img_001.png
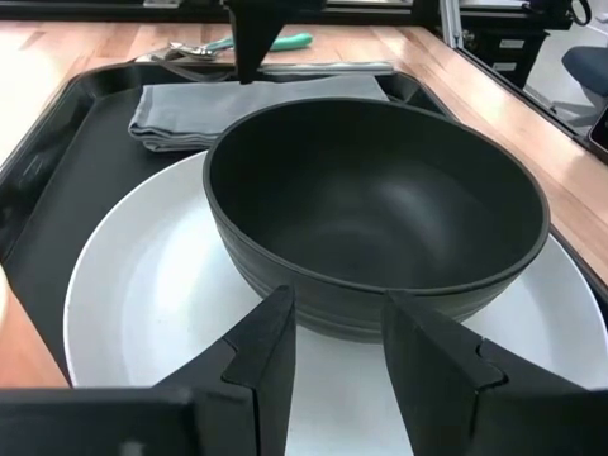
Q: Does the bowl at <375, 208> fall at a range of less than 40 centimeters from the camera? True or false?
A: true
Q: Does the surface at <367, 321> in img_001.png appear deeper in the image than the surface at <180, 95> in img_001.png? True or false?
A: false
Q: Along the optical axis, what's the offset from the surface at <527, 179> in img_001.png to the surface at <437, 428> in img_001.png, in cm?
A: -11.6 centimeters, approximately.
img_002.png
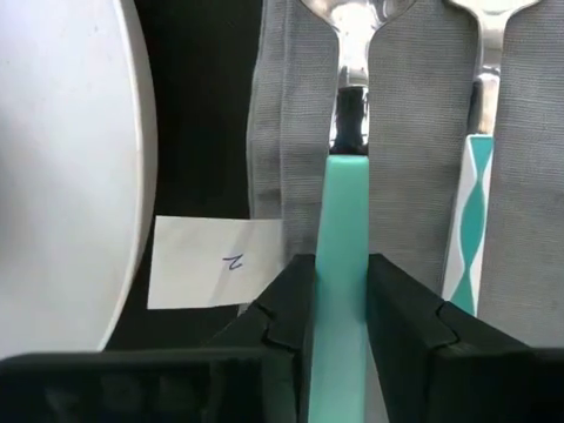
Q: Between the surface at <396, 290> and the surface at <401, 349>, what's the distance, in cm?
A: Somewhere around 1.2 centimeters.
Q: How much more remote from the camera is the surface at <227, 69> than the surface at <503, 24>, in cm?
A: by 3.5 centimeters
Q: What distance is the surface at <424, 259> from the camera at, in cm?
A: 11.3 centimeters from the camera.
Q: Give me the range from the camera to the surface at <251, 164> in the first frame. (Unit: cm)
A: It's roughly 21.7 centimeters from the lens.
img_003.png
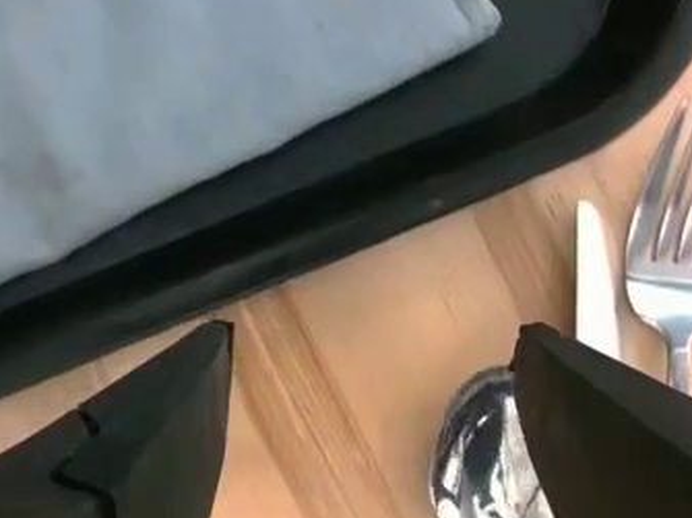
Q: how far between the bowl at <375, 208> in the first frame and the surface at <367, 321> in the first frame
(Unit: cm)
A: About 11.3 centimeters, straight-line.
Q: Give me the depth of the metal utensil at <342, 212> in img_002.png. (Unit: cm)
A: Its depth is about 9.6 centimeters.
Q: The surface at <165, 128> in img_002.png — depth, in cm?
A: It's 14.1 centimeters away.
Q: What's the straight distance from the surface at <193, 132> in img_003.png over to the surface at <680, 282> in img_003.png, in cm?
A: It comes to 14.5 centimeters.
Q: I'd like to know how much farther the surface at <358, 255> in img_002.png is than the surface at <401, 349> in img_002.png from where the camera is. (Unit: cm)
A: Depth difference is 2.3 centimeters.
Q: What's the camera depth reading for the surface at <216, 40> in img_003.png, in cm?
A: The surface at <216, 40> in img_003.png sits about 18.8 centimeters away.
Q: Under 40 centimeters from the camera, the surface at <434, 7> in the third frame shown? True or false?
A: true
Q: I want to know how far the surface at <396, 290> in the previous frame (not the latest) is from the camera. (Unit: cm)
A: Roughly 8.0 centimeters from the viewpoint.
